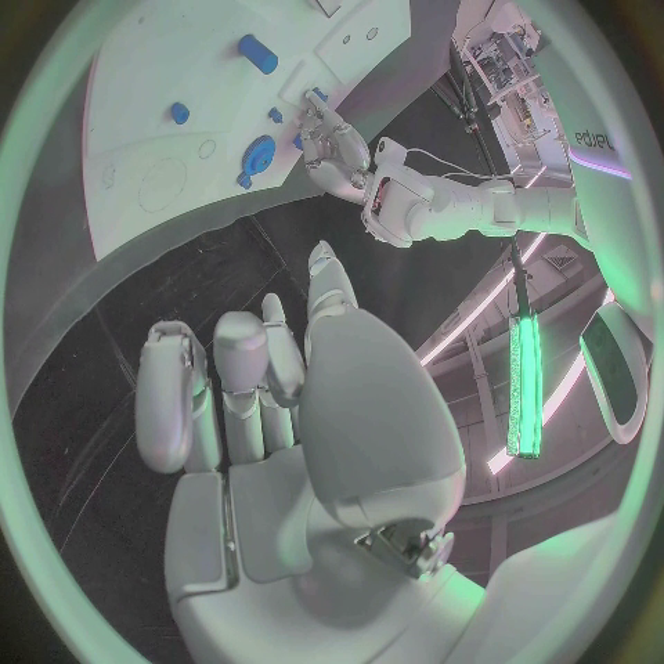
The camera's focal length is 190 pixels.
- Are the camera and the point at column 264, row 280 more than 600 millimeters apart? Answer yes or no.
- Yes
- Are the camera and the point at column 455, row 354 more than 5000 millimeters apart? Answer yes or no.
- No
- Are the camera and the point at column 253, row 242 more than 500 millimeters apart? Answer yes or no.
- Yes
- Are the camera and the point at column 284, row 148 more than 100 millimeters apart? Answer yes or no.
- Yes
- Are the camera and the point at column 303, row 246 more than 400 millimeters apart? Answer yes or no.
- Yes
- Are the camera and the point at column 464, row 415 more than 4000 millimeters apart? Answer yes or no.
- No
